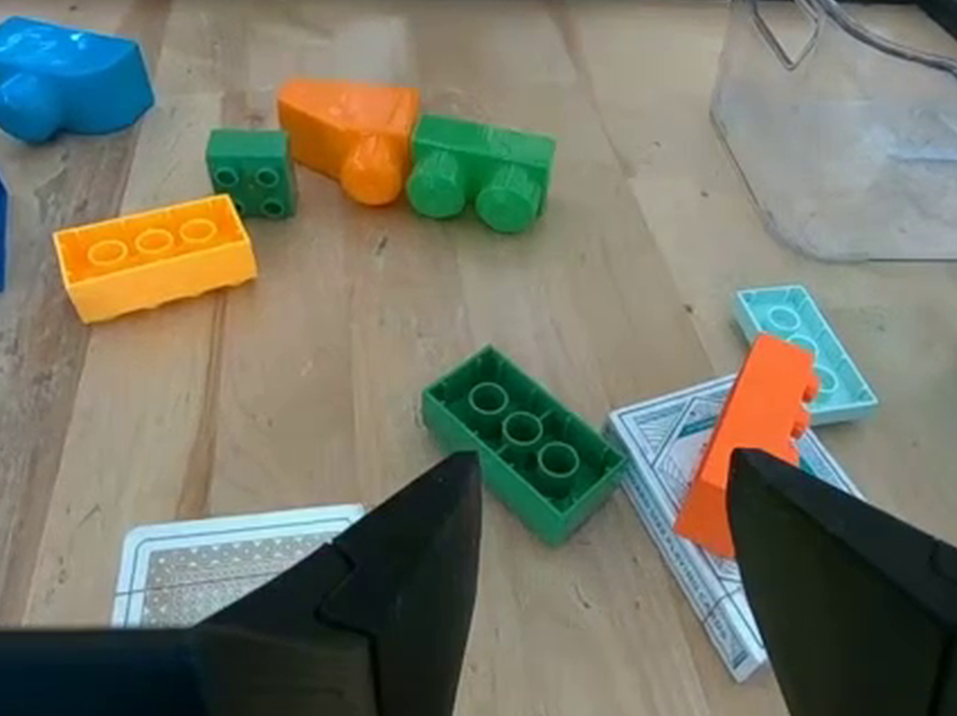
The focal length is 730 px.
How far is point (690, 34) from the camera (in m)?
0.486
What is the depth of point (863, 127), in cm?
29.4
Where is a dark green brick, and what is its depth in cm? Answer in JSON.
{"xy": [523, 440], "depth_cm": 24.1}
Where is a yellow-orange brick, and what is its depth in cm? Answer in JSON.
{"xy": [154, 257], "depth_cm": 26.6}
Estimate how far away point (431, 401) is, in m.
0.239
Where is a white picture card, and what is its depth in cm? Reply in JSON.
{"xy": [656, 478], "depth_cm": 23.3}
